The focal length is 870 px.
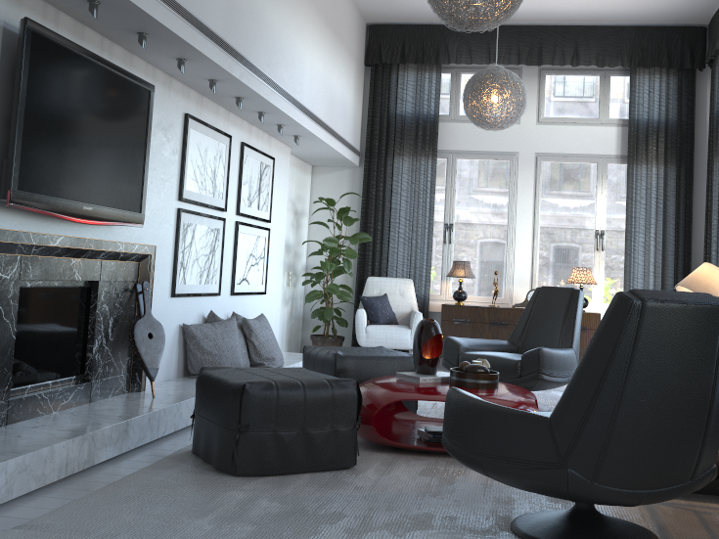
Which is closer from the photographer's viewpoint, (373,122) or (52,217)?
(52,217)

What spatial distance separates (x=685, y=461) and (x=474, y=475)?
4.00 feet

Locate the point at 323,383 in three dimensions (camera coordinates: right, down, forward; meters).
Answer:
(-0.15, 0.47, 3.66)

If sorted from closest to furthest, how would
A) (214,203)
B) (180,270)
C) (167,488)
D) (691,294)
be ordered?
(691,294)
(167,488)
(180,270)
(214,203)

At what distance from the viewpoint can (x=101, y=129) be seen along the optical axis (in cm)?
391

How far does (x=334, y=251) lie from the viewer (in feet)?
25.0

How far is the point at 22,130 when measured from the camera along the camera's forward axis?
3.32 metres

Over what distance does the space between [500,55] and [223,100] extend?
351 centimetres

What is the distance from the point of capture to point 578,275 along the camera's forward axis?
302 inches

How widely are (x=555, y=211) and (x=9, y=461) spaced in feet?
20.1

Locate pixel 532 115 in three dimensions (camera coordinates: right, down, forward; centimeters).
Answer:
(166, -147, 819)

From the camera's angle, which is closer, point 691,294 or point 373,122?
point 691,294

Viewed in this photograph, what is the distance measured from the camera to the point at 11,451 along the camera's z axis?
306 cm

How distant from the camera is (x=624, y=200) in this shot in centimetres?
804

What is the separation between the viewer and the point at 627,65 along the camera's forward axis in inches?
311

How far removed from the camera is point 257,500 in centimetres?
316

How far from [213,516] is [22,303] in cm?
133

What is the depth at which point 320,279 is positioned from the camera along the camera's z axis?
7.85 m

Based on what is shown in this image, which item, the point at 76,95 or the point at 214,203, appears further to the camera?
the point at 214,203

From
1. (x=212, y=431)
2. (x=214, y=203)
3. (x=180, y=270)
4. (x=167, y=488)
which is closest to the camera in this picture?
(x=167, y=488)

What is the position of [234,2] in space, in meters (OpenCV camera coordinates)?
(-0.69, -1.47, 4.71)

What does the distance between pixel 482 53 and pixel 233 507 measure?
6.02 m

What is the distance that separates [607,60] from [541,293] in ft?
9.88
